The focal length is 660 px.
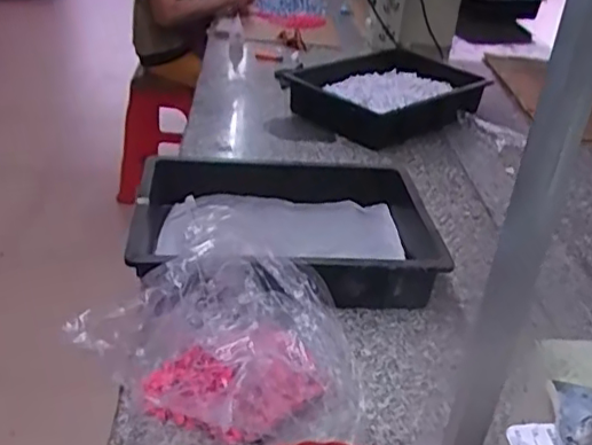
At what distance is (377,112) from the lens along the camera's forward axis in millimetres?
1515

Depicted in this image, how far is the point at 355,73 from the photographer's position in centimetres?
179.9

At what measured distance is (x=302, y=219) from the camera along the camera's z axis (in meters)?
1.163

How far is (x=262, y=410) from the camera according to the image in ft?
2.436

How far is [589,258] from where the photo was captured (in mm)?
1147

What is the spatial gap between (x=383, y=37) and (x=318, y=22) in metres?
0.462

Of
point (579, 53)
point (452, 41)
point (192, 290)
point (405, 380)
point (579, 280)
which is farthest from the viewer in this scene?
point (452, 41)

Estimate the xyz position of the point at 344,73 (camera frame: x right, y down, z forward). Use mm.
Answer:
(131, -403, 1785)

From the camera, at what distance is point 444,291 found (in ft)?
3.391

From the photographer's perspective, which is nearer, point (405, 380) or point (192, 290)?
point (192, 290)

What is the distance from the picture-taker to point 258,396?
75.1 centimetres

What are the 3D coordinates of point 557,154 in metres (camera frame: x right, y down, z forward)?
(0.203, -0.053, 0.508)

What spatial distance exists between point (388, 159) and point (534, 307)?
56.7cm

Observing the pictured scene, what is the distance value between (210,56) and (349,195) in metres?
1.026

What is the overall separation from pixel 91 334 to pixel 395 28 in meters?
1.702

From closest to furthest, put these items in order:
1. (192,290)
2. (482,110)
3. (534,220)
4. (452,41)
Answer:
(534,220) < (192,290) < (482,110) < (452,41)

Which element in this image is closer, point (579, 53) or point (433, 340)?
point (579, 53)

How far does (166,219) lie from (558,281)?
66.5cm

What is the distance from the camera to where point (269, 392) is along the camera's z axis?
74.4cm

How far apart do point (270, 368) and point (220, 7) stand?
222.8 cm

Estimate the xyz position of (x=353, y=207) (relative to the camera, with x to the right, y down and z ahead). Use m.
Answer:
(0.104, -0.028, 1.188)

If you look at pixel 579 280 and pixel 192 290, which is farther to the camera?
pixel 579 280

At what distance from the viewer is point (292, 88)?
1.699 meters
